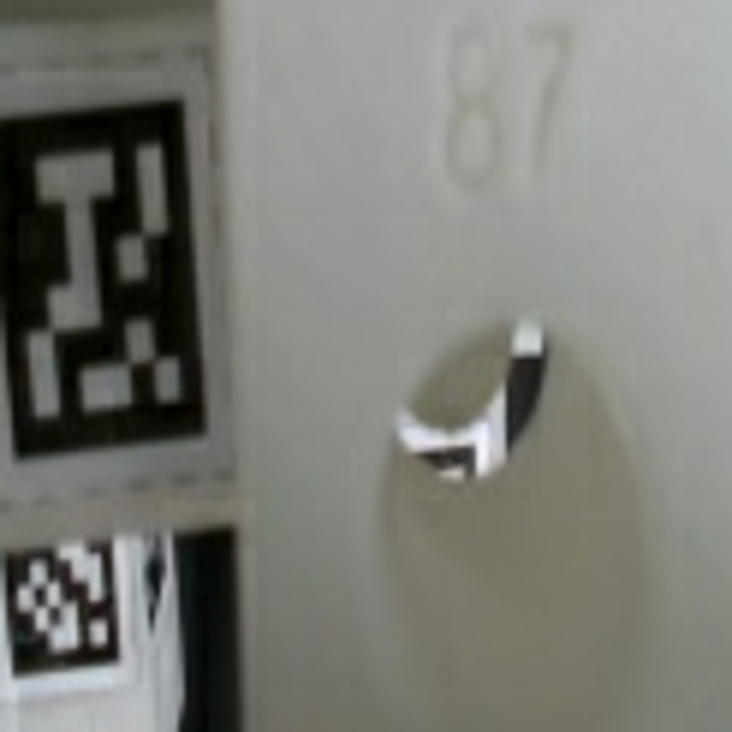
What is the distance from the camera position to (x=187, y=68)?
85 millimetres

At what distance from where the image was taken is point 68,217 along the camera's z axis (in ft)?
0.286

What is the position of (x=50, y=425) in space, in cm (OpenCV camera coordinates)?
(-3.0, 0.3, 9.0)

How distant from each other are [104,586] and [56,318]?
81 mm

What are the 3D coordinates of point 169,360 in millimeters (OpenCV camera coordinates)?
(-18, 0, 89)

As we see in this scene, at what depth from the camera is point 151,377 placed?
0.090m

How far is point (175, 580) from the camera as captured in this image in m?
0.202

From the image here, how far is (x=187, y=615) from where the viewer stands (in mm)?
206

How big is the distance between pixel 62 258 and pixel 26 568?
8.7cm

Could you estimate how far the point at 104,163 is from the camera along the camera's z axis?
86 millimetres

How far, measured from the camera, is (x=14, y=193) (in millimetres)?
87

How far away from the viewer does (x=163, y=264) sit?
0.088m

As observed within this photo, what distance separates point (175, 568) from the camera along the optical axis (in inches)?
8.00

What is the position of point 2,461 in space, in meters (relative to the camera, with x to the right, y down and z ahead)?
(-0.034, 0.005, 0.091)
